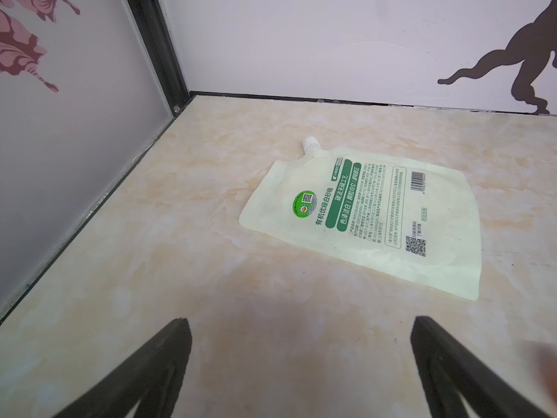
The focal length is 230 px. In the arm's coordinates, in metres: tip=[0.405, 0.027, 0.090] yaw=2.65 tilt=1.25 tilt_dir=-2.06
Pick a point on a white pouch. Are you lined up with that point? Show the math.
White pouch: pixel (386, 212)
Spot straight below the gripper: (296, 376)
Error right in the image ≈ 0.085 m
Error up in the image ≈ 0.116 m
Image right, in the arm's axes = (cos(yaw), sin(yaw)) = (cos(2.65), sin(2.65)) = (-0.882, 0.472)
Image up, in the arm's axes = (-sin(yaw), cos(yaw)) = (-0.472, -0.882)
Move = error right × image right + error up × image up = 0.085 × (-0.882, 0.472) + 0.116 × (-0.472, -0.882) = (-0.130, -0.062) m
Goal = tip + move = (0.405, 0.027) + (-0.130, -0.062) = (0.275, -0.035) m
Length of the move = √((-0.130)² + (-0.062)²) = 0.144 m
Lined up (within 0.02 m)? 0.144 ≥ 0.02, so no
